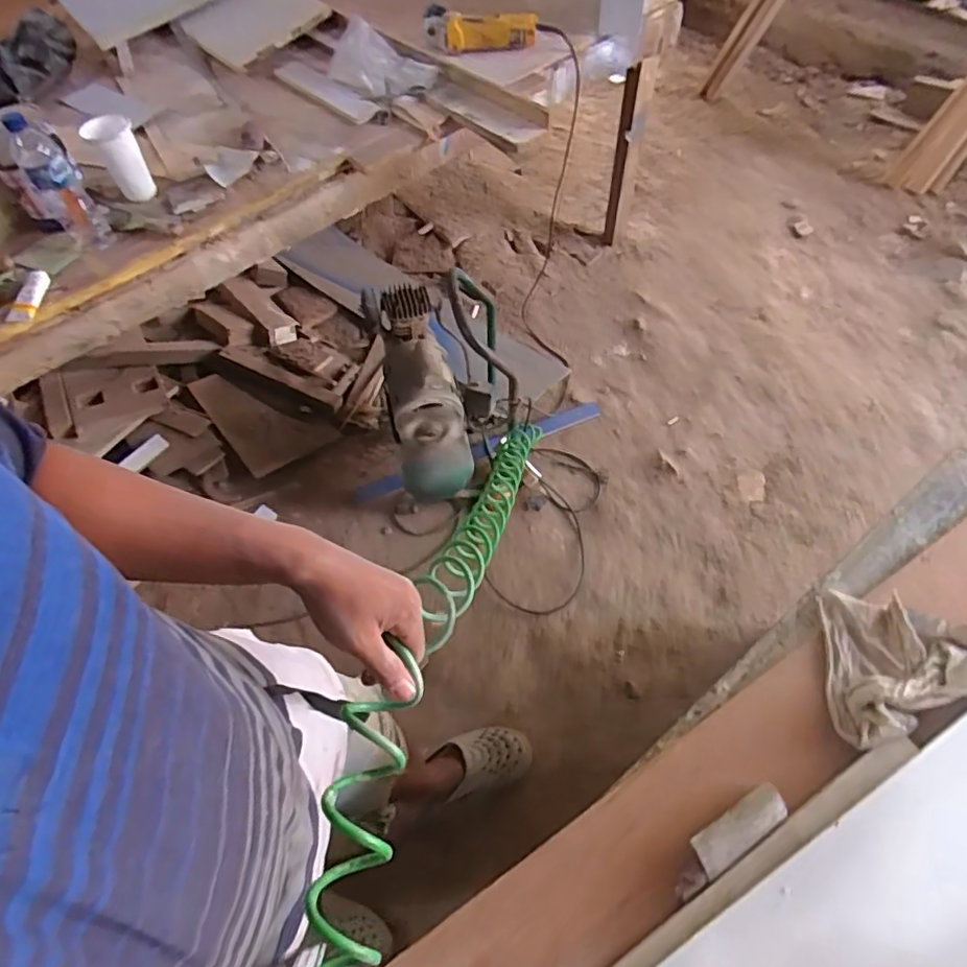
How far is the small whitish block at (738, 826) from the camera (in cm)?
59.4
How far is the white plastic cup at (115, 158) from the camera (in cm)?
112.5
